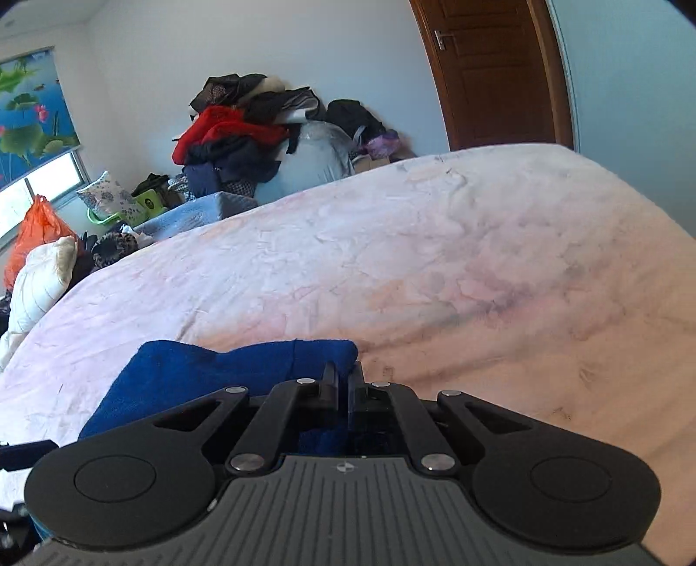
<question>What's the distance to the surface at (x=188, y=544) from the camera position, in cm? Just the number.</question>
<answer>3.4</answer>
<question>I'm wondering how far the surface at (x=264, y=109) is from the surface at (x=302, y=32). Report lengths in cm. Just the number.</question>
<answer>73.7</answer>
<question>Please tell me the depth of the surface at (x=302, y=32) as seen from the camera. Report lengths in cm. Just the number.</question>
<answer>166.6</answer>
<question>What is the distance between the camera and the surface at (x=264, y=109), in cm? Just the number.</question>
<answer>160.9</answer>
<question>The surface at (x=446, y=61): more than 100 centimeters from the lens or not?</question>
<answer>yes</answer>
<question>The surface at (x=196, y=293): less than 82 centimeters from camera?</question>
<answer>yes</answer>
